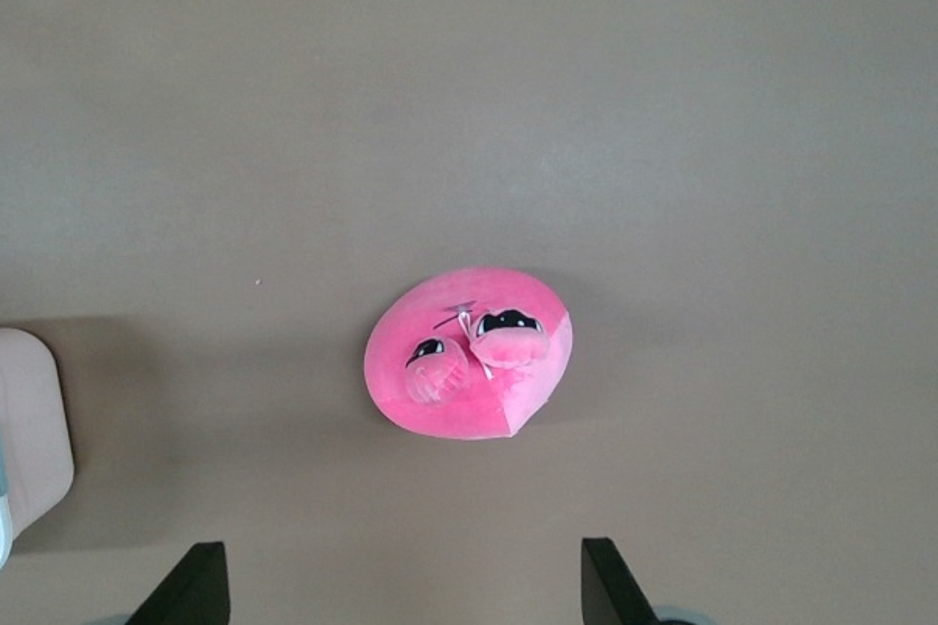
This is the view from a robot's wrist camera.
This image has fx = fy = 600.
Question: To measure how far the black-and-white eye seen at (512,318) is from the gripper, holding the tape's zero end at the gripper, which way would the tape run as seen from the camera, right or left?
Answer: right

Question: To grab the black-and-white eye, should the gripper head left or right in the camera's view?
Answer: right

